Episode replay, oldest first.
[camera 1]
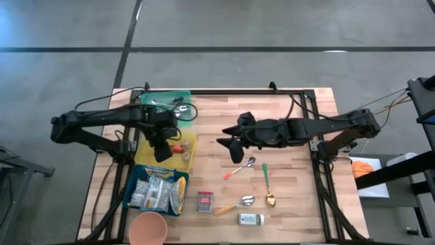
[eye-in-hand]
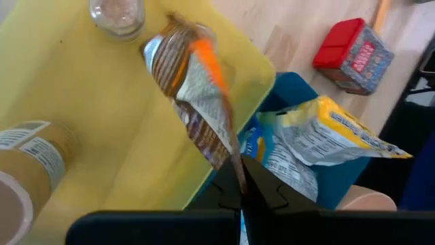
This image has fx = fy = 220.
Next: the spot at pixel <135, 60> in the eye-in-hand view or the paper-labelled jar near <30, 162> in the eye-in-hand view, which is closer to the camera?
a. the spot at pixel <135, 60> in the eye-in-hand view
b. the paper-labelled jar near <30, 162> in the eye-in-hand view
b.
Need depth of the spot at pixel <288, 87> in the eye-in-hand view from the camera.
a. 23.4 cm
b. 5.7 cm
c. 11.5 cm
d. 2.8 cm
a.
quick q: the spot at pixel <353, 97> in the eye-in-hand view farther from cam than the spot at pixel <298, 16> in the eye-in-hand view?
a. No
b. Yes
b.
